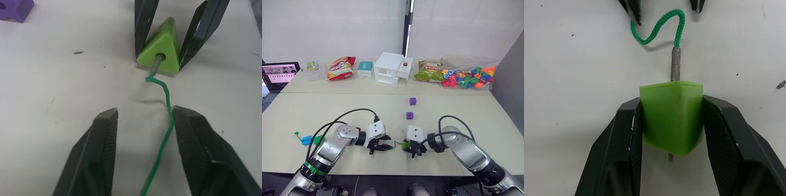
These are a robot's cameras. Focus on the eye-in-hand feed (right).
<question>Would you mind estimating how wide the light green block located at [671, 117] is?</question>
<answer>About 28 millimeters.</answer>
